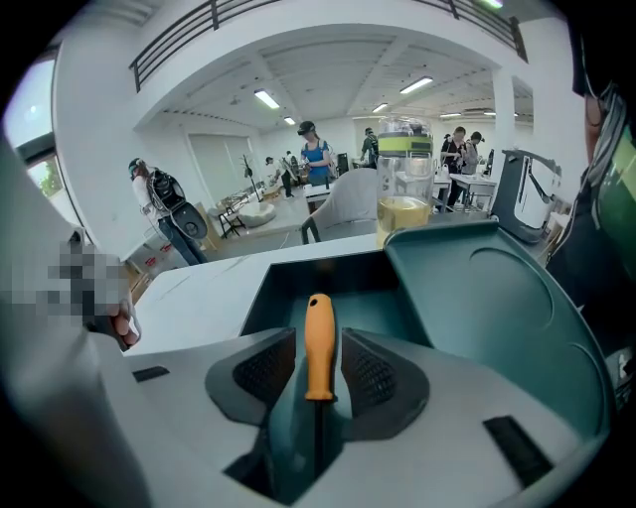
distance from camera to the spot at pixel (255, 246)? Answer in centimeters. Close to 192.8 centimeters.
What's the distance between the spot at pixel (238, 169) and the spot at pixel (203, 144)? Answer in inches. The distance is about 59.9 inches.
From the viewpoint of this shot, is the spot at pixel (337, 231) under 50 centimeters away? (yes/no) No
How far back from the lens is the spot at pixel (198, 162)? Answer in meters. Roughly 2.356 meters.
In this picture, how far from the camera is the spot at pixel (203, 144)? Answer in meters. 2.423 meters, roughly.
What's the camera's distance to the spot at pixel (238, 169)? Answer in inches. Maybe 154.8 inches.
